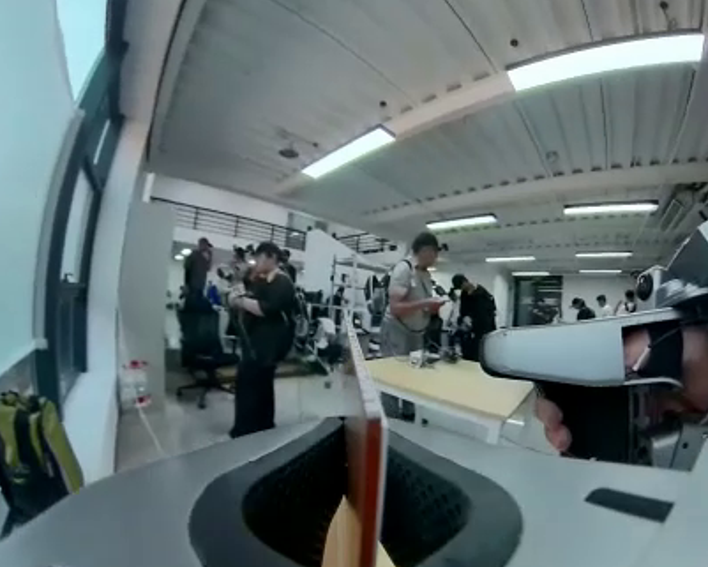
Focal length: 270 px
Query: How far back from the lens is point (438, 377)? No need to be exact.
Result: 148 centimeters
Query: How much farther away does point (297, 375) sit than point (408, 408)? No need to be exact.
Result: 121 centimeters
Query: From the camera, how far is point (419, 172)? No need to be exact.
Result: 324 centimeters
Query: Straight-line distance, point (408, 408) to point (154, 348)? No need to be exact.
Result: 226 centimeters
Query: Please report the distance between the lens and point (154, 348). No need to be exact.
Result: 188 centimeters
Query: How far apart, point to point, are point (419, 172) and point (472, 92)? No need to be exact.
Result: 157 centimeters
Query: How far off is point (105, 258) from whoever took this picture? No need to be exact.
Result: 165 centimeters
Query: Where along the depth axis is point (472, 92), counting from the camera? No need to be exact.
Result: 168 centimeters
